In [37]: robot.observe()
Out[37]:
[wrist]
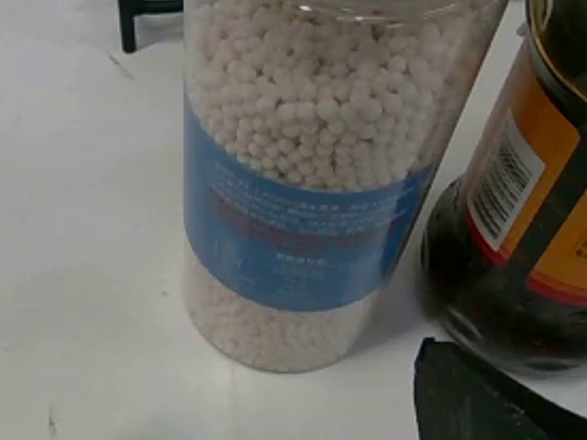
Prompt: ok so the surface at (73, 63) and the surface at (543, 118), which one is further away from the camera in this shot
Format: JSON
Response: {"value": "surface at (73, 63)"}

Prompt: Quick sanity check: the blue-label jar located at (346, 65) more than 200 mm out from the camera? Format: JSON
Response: {"value": false}

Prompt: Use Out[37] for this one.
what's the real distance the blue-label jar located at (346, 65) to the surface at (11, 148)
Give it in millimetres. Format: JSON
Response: {"value_mm": 165}

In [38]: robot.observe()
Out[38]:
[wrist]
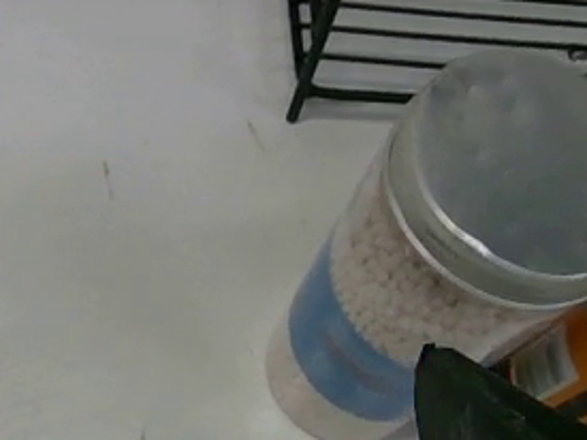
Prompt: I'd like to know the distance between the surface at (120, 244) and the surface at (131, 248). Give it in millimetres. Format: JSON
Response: {"value_mm": 4}

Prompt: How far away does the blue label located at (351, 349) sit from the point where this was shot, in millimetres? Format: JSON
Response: {"value_mm": 231}

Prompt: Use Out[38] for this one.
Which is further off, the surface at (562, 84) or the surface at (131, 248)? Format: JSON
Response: {"value": "surface at (131, 248)"}

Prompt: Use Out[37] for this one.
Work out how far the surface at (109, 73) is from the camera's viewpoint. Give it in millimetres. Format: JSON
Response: {"value_mm": 293}

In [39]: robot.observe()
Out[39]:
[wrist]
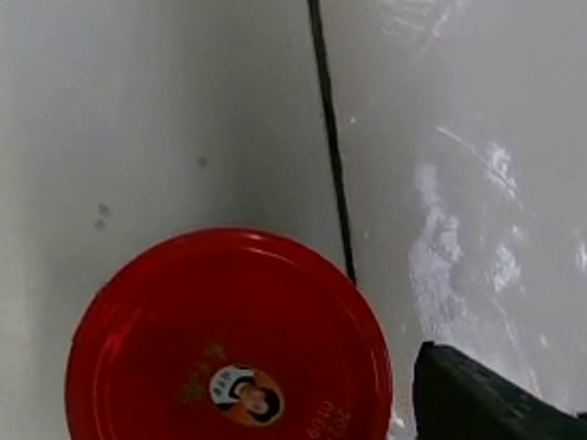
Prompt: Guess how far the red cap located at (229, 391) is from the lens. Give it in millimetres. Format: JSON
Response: {"value_mm": 162}

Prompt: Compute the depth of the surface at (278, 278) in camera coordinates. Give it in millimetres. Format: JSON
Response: {"value_mm": 163}

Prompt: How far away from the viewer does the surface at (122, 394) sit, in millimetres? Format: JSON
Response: {"value_mm": 157}

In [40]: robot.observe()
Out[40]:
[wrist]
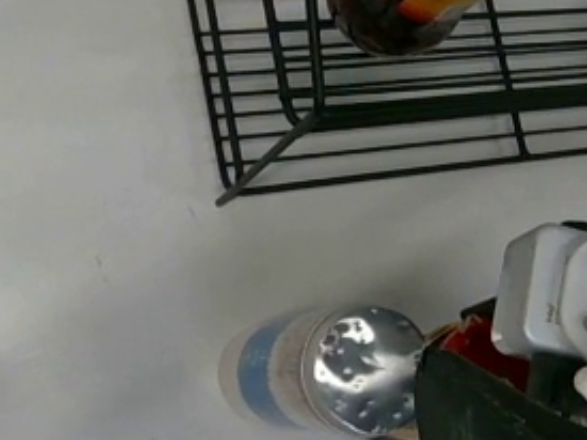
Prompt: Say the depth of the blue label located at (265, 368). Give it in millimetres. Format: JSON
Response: {"value_mm": 415}

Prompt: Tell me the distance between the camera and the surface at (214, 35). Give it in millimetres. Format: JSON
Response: {"value_mm": 526}

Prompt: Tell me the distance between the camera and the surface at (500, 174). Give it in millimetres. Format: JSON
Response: {"value_mm": 584}

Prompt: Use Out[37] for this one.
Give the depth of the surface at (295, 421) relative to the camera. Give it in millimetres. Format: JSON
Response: {"value_mm": 227}

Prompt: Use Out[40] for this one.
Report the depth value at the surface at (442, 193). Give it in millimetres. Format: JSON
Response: {"value_mm": 566}

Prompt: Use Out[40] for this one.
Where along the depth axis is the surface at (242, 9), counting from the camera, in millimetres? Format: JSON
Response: {"value_mm": 540}

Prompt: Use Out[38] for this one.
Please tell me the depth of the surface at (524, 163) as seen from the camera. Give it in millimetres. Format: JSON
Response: {"value_mm": 181}

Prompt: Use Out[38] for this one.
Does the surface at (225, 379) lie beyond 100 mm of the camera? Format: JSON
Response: {"value": true}

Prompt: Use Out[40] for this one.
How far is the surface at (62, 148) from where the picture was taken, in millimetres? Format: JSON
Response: {"value_mm": 484}

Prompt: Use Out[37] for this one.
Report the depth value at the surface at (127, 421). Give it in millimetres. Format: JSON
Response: {"value_mm": 221}

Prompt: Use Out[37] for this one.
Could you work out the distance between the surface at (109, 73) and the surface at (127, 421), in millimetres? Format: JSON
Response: {"value_mm": 129}

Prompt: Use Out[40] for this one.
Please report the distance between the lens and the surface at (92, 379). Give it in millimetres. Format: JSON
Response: {"value_mm": 464}

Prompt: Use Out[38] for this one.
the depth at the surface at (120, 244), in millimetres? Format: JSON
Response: {"value_mm": 312}

